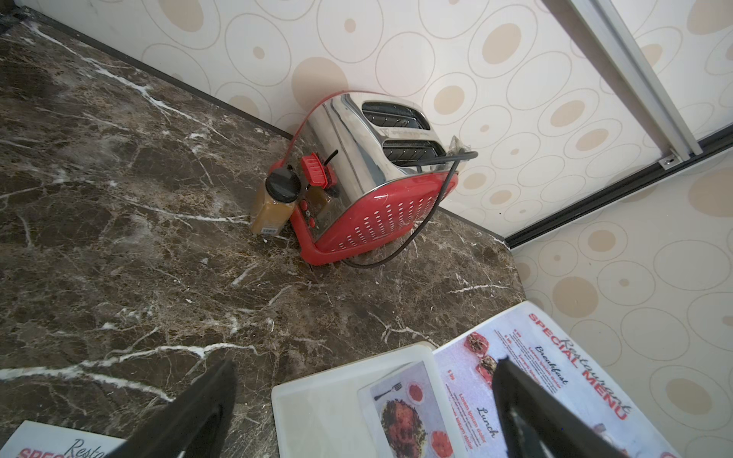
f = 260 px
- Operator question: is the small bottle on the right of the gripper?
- No.
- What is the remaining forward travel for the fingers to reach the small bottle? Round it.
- 0.24 meters.
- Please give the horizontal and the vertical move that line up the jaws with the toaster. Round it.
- Right by 0.00 meters and up by 0.03 meters.
